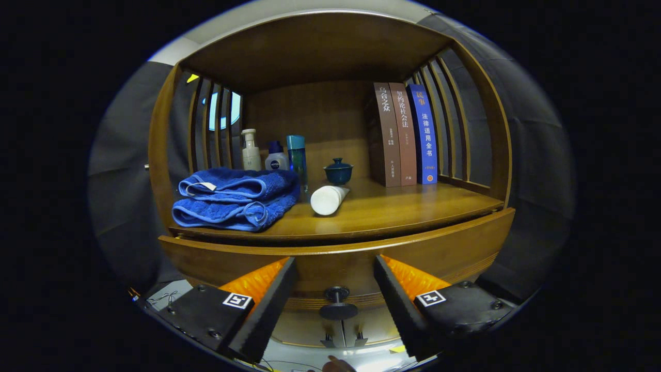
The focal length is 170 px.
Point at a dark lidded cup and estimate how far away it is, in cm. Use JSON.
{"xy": [338, 171], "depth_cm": 37.6}
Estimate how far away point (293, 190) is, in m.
0.292
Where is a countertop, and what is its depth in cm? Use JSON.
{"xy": [402, 206], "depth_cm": 21.8}
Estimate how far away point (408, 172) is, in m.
0.334
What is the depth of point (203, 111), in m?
0.244
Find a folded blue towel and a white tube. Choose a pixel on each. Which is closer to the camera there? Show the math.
Folded blue towel: at (234, 199), depth ≈ 17.8 cm
White tube: at (328, 199), depth ≈ 20.2 cm
Compare the depths: 17.8 < 20.2
Closer: folded blue towel
